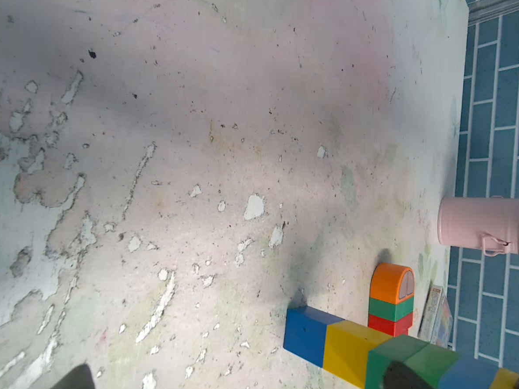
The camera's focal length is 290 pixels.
how far is the studded yellow brick at column 351, row 339 in front of gripper along the direction its pointing
(a) 130 mm (b) 88 mm
Answer: b
In the left-right direction, how far is the studded yellow brick at column 351, row 339 from the fingers?
(a) 83 mm left (b) 83 mm right
Answer: b
Approach-axis distance from fingertips to the green brick at column 384, row 309, please.
(a) 199 mm (b) 102 mm (c) 52 mm (d) 388 mm
Answer: a
L/R offset to the green brick at column 384, row 309 from the tips?
(a) 175 mm left (b) 175 mm right
Answer: b
